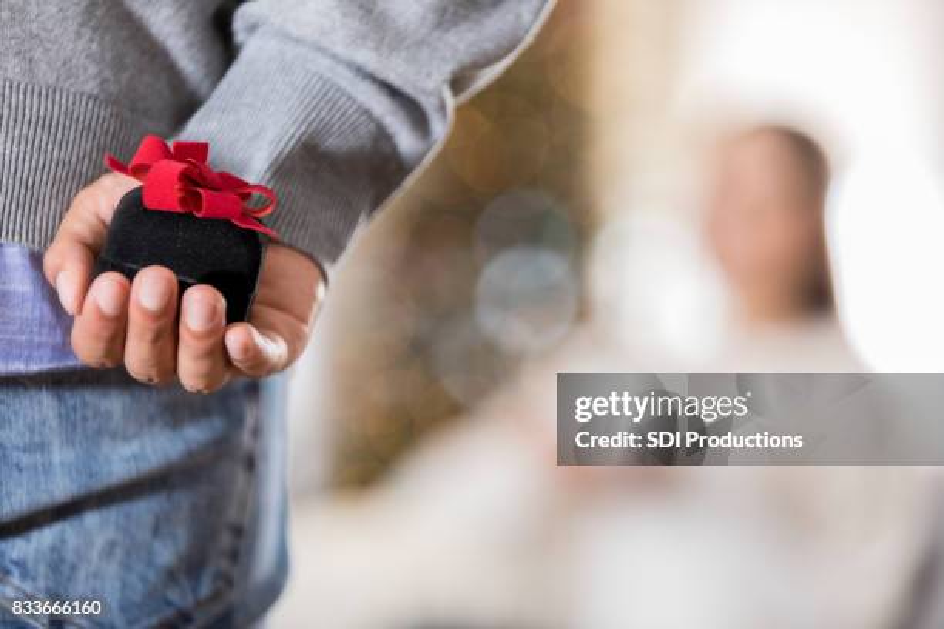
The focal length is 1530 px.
Depth of the red ribbon bow from the viewer? Give it in centimetres.
=> 51.4
Depth of the spot at (45,301) from the viewer? Give it in centimetres.
=> 51.5
Depth of the velvet ring box at pixel (188,224) from the viewer? Give it in centimetres.
=> 51.3
